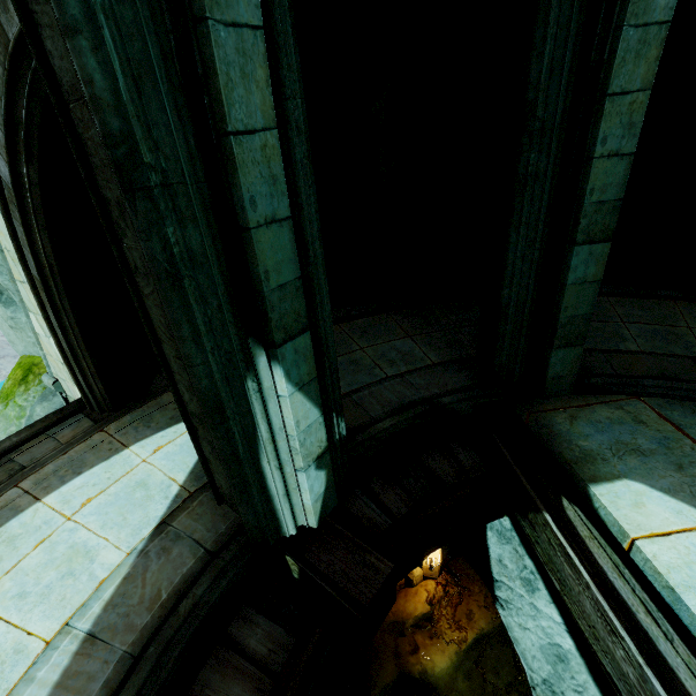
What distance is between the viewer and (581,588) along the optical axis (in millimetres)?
3128

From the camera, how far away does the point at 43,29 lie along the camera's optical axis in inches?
70.9

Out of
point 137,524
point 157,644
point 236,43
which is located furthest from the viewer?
point 137,524

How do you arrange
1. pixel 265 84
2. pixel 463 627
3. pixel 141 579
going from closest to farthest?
pixel 265 84 < pixel 141 579 < pixel 463 627

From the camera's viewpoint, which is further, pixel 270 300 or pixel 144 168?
pixel 270 300

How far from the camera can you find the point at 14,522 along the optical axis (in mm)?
3698

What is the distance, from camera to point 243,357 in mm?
2434

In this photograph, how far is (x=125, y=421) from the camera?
497 cm

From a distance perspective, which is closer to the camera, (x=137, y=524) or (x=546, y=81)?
(x=546, y=81)

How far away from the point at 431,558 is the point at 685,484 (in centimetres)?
883

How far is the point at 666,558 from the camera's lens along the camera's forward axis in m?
2.94

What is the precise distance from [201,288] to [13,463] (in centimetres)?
434

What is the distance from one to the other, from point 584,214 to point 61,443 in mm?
6541

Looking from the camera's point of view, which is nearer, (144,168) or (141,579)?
(144,168)

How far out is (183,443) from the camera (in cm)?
449

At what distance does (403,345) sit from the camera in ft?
19.8

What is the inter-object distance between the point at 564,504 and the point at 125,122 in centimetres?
447

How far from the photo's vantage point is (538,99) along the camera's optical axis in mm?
3265

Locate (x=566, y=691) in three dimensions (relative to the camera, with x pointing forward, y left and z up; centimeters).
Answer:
(373, -218, -344)

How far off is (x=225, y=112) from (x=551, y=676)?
5.72 m

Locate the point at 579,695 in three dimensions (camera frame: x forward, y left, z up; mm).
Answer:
(3657, -2256, -3403)

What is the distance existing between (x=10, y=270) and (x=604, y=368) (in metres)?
7.72

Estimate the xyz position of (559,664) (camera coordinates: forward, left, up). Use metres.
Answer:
(3.90, -2.20, -3.31)
